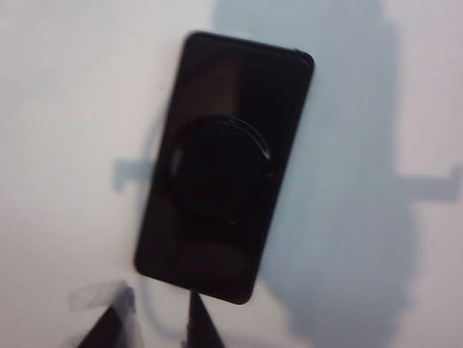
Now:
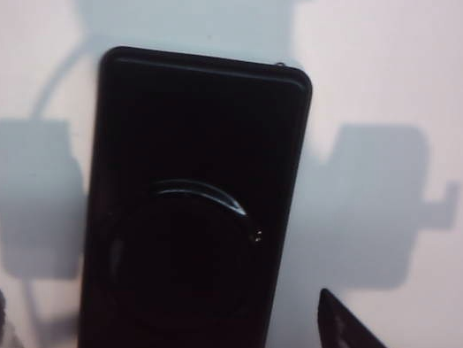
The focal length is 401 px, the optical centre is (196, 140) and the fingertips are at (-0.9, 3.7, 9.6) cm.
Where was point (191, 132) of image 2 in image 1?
[235, 87]
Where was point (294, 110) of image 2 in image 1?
[301, 78]
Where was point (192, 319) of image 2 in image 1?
[219, 211]
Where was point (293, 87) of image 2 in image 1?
[301, 63]
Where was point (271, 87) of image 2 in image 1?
[287, 62]
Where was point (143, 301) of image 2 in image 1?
[189, 193]
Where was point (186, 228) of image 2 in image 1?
[224, 147]
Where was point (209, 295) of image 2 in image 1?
[232, 195]
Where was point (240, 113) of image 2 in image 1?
[267, 78]
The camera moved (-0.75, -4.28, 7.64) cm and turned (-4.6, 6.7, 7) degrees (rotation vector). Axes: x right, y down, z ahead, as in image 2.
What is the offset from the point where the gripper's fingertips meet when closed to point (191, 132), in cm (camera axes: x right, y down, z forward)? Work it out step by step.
In image 1: (235, 87)
Lens distortion: small
Corrected for the turn = (235, 87) rotated by (4.6, -6.7, -7) degrees = (179, 53)
Parallax in y = 53 − 132 = -79 px
Pixels from centre = 53 − 140 = -87 px
Depth = (focal length × move down − pixels from centre × move ahead) / parallax = (401 × (-4.28) − (-87) × 7.64) / (-79) = (-1716.28 − (-664.68)) / (-79) = -1051.6 / (-79) = 13.3 cm
Right of the camera = (x − centre x) × depth / focal length = (191 − 196) × 13.3 / 401 = -0.2 cm
Down from the camera = (y − centre y) × depth / focal length = (132 − 140) × 13.3 / 401 = -0.3 cm
Offset = (right, down, depth) − fingertips = (-0.2, -0.3, 13.3) − (-0.9, 3.7, 9.6) = (0.7, -4.0, 3.7) cm
Between the fingers? no
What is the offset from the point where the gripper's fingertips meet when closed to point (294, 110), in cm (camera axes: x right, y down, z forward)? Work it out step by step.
In image 1: (301, 78)
Lens distortion: small
Corrected for the turn = (301, 78) rotated by (4.6, -6.7, -7) degrees = (243, 37)
Parallax in y = 37 − 110 = -73 px
Pixels from centre = 37 − 140 = -103 px
Depth = (focal length × move down − pixels from centre × move ahead) / parallax = (401 × (-4.28) − (-103) × 7.64) / (-73) = (-1716.28 − (-786.92)) / (-73) = -929.36 / (-73) = 12.7 cm
Right of the camera = (x − centre x) × depth / focal length = (294 − 196) × 12.7 / 401 = 3.1 cm
Down from the camera = (y − centre y) × depth / focal length = (110 − 140) × 12.7 / 401 = -1.0 cm
Offset = (right, down, depth) − fingertips = (3.1, -1.0, 12.7) − (-0.9, 3.7, 9.6) = (4.0, -4.7, 3.1) cm
Between the fingers? no
